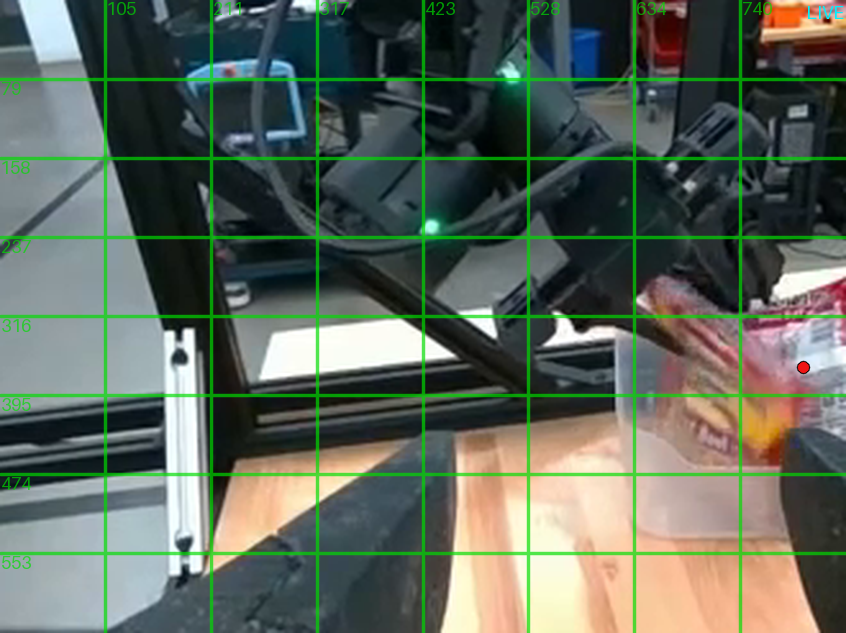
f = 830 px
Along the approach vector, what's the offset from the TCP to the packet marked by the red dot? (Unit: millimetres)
325 millimeters

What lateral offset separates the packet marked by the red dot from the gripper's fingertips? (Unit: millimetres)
Right by 136 millimeters

